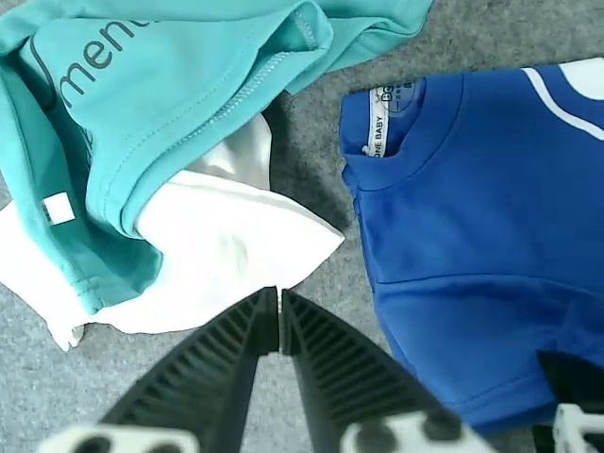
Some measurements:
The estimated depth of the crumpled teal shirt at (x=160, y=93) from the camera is 19.5 cm.
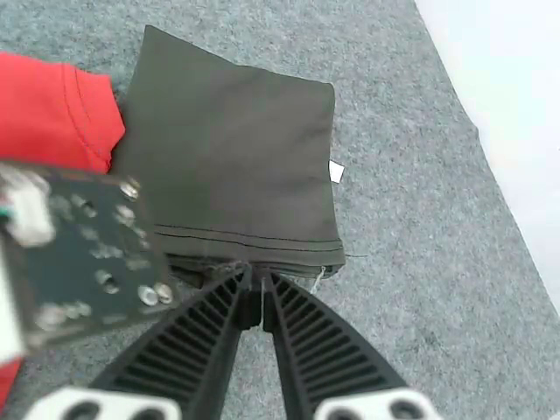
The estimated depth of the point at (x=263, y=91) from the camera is 29.6 cm.
